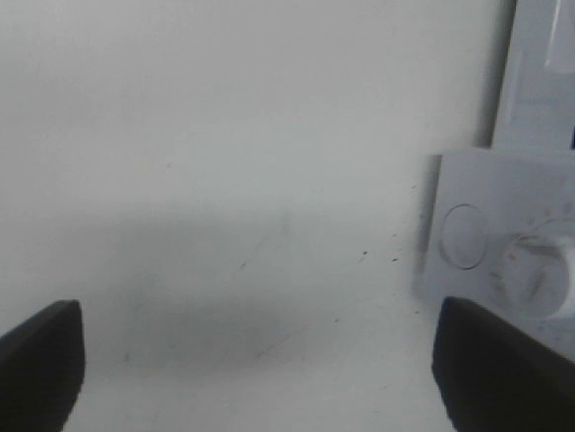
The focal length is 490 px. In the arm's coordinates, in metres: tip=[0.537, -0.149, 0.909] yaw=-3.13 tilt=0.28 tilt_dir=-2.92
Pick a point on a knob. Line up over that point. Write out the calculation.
Knob: pixel (539, 270)
Spot straight below the gripper: (175, 178)
Error right in the image ~ 0.143 m
Error up in the image ~ -0.023 m
Image right, in the arm's axes = (cos(yaw), sin(yaw)) = (cos(-3.13), sin(-3.13)) = (-1.000, -0.012)
Image up, in the arm's axes = (-sin(yaw), cos(yaw)) = (0.012, -1.000)
Move = error right * image right + error up * image up = 0.143 * (-1.000, -0.012) + (-0.023) * (0.012, -1.000) = (-0.143, 0.021) m
Target = tip + move = (0.537, -0.149) + (-0.143, 0.021) = (0.394, -0.128) m
Distance to move = sqrt((-0.143)**2 + 0.021**2) = 0.145 m
Lined up to begin with (within 0.02 m)? 0.145 >= 0.02, so no
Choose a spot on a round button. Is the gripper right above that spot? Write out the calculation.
Round button: pixel (464, 233)
Spot straight below the gripper: (175, 178)
Error right in the image ~ 0.160 m
Error up in the image ~ -0.032 m
Image right, in the arm's axes = (cos(yaw), sin(yaw)) = (cos(-3.13), sin(-3.13)) = (-1.000, -0.012)
Image up, in the arm's axes = (-sin(yaw), cos(yaw)) = (0.012, -1.000)
Move = error right * image right + error up * image up = 0.160 * (-1.000, -0.012) + (-0.032) * (0.012, -1.000) = (-0.160, 0.030) m
Target = tip + move = (0.537, -0.149) + (-0.160, 0.030) = (0.377, -0.119) m
Distance to move = sqrt((-0.160)**2 + 0.030**2) = 0.163 m
Lined up (within 0.02 m)? 0.163 >= 0.02, so no
